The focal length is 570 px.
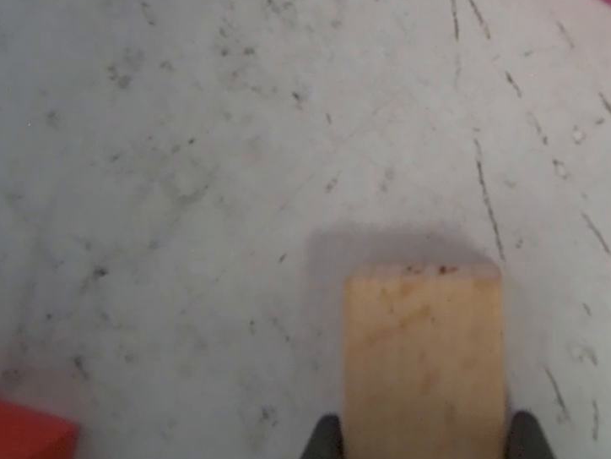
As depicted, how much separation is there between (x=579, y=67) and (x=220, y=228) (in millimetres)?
71

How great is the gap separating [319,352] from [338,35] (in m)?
0.053

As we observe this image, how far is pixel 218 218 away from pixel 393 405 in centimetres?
4.7

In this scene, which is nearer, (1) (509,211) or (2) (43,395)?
(1) (509,211)

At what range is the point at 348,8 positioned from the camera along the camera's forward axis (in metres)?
0.101

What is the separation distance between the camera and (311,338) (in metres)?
0.109

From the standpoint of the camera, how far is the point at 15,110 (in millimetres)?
123

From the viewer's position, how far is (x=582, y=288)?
0.093 meters

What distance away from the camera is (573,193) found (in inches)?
3.63

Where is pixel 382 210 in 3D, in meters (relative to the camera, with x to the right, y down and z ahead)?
(0.014, -0.003, 0.103)

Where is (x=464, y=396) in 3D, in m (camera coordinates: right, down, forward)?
(0.023, 0.022, 0.082)

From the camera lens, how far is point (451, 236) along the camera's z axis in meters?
0.100

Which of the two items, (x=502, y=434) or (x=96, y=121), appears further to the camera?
(x=96, y=121)

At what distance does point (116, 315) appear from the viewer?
121 millimetres

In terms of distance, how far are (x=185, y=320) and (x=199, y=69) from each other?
4.3 centimetres

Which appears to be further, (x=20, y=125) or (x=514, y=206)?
(x=20, y=125)

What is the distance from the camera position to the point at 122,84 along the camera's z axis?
0.380 feet
